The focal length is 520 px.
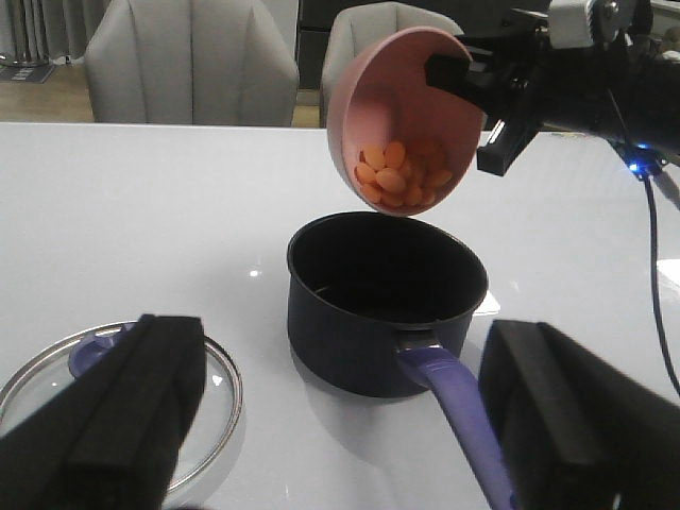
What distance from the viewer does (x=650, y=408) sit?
7.6cm

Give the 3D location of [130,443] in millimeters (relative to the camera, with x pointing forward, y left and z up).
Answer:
(74, 29, -29)

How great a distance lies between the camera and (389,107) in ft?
1.367

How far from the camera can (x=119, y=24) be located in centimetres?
110.6

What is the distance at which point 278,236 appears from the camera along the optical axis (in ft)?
2.026

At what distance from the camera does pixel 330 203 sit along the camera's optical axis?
709 mm

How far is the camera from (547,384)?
8.9 cm

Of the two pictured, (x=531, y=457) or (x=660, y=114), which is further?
(x=660, y=114)

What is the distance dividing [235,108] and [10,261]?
81.5 centimetres

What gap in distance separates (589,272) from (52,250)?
1.963ft

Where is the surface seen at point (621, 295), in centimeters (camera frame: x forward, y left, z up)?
(59.0, -31.3, -7.0)

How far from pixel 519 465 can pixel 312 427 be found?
1.084ft

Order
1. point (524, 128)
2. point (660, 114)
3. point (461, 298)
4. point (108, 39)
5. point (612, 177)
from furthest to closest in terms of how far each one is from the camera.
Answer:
point (108, 39)
point (612, 177)
point (461, 298)
point (524, 128)
point (660, 114)

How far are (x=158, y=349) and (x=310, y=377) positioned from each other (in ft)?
1.177

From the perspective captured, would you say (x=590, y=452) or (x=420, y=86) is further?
(x=420, y=86)

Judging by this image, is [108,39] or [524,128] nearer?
[524,128]

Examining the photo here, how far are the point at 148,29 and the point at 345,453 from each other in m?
1.072

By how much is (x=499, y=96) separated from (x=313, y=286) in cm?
25.8

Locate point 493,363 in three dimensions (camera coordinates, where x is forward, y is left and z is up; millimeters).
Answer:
(105, -31, -26)

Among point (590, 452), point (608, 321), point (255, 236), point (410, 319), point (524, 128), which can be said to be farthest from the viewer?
point (255, 236)

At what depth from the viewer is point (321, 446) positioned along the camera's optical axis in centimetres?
38.5

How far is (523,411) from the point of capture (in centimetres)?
9.0

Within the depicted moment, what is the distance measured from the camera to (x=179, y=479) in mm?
351
